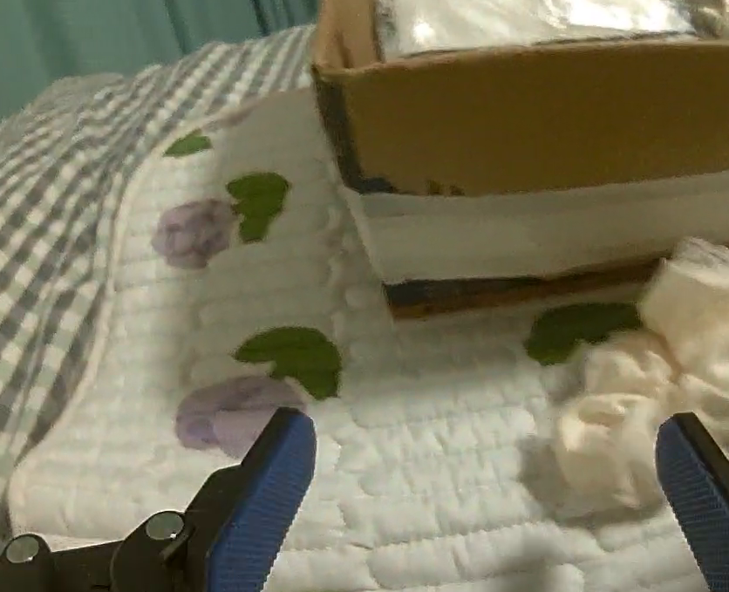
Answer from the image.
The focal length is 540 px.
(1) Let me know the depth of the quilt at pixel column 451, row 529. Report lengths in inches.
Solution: I'd estimate 5.7 inches.
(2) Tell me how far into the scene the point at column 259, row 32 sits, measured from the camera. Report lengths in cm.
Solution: It's about 192.2 centimetres away.
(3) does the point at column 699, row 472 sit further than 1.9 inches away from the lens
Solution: yes
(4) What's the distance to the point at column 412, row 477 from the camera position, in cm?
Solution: Depth: 15.9 centimetres.
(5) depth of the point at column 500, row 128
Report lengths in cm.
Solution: Close to 12.8 centimetres.
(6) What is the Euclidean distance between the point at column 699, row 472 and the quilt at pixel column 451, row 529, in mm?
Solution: It comes to 82 millimetres.
